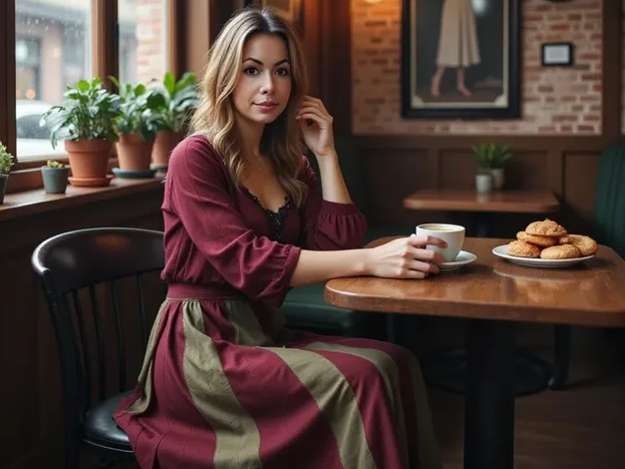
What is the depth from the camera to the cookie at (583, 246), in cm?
200.6
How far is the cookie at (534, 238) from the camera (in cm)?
198.1
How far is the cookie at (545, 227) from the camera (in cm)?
199.8
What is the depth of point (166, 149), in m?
3.459
